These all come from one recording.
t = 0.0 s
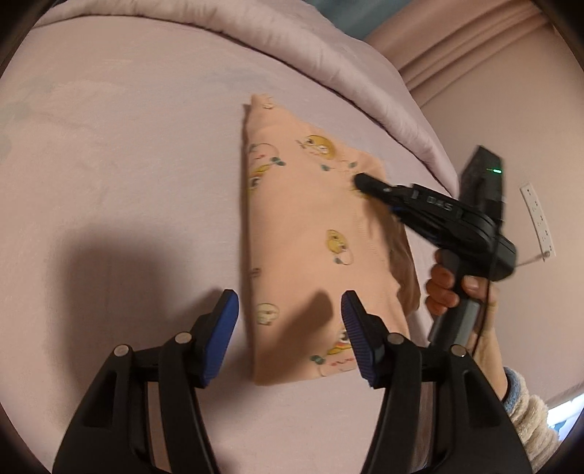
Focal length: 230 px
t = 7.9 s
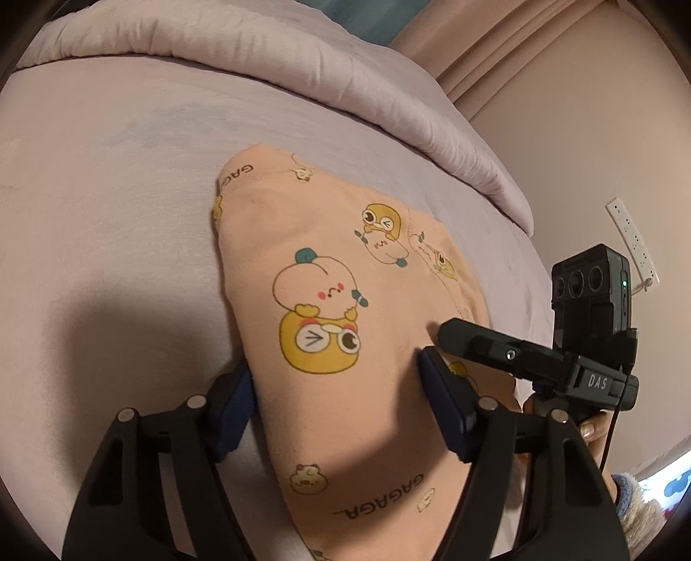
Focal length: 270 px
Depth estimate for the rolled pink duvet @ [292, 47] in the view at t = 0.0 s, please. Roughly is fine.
about 24 centimetres
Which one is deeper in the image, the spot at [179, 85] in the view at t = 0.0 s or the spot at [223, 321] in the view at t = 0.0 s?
the spot at [179, 85] in the view at t = 0.0 s
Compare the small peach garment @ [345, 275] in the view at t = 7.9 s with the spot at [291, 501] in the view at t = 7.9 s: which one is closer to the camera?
the spot at [291, 501] in the view at t = 7.9 s
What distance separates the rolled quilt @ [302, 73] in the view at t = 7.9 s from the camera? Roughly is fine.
about 20 centimetres
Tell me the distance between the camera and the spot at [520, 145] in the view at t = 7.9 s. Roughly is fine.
about 89 centimetres
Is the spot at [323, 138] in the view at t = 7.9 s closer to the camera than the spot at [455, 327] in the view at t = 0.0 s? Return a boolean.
false
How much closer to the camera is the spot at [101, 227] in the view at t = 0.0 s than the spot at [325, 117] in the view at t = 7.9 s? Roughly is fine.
15 centimetres
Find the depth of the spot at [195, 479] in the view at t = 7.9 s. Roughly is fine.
about 4 centimetres
